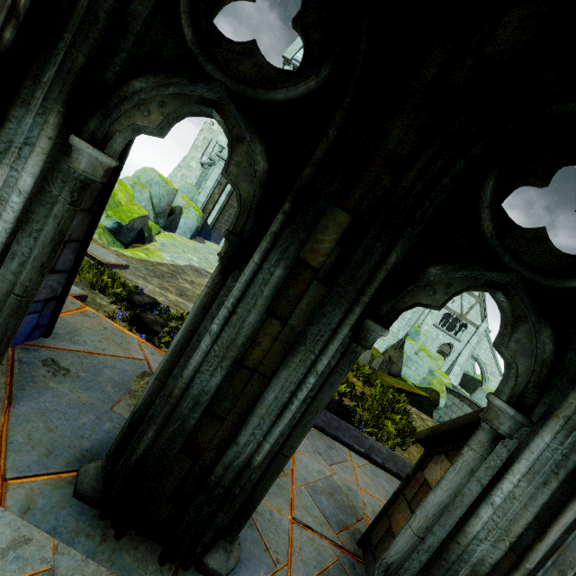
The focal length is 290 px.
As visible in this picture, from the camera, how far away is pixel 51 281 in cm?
292

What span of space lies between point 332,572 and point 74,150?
4.08m

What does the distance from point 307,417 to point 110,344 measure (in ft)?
10.2

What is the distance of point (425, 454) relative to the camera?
2994 mm

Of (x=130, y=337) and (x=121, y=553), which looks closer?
(x=121, y=553)

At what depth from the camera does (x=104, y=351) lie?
3658mm

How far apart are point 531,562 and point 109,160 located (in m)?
3.73

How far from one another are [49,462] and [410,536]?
2.77 meters

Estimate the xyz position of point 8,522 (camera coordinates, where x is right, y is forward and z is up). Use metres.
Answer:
(-1.71, 1.76, -1.44)

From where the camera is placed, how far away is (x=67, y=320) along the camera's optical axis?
3.79 metres

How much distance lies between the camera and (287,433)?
207 cm

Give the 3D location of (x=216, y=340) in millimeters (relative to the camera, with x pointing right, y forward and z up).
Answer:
(-470, 1894, -346)

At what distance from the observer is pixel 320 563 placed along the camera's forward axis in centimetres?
273

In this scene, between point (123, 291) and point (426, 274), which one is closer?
point (426, 274)

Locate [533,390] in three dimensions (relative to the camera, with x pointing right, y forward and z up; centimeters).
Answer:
(165, 194, -69)

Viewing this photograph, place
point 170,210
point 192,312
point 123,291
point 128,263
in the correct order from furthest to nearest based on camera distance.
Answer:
point 170,210
point 128,263
point 123,291
point 192,312

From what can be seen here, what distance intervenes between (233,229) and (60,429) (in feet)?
7.57

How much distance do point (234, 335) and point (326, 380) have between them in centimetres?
72

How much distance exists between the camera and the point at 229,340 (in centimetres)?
185

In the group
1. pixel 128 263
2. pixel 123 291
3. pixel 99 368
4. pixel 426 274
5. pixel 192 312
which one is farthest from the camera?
pixel 128 263

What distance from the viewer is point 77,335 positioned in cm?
365

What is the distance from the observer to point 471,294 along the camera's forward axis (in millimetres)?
28750

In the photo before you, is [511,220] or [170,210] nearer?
[511,220]
